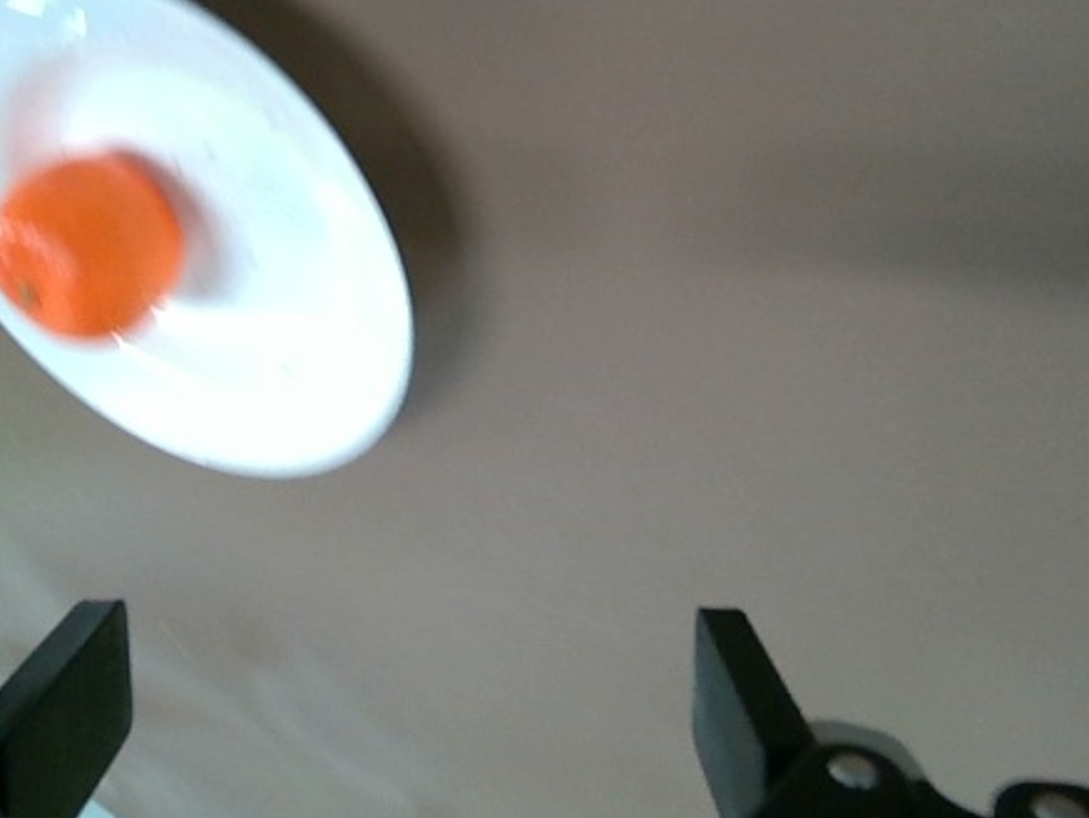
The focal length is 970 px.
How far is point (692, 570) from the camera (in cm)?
40.6
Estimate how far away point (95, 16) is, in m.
0.331
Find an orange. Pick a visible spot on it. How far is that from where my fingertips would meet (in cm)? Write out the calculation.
Where the fingertips would meet: pixel (420, 630), depth ~ 16.4 cm
Orange: pixel (88, 244), depth ~ 36.3 cm
Forward = object depth - fingertip depth = 36.3 - 16.4 = 19.9 cm
Right of the fingertips ~ -13.9 cm
Down from the fingertips ~ -7.3 cm
Straight-line distance = sqrt(forward**2 + right**2 + down**2) = sqrt(19.9**2 + (-13.9)**2 + (-7.3)**2) = 25.3 cm
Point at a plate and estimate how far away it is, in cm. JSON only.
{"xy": [277, 341], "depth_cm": 41.2}
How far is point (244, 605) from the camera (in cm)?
57.0
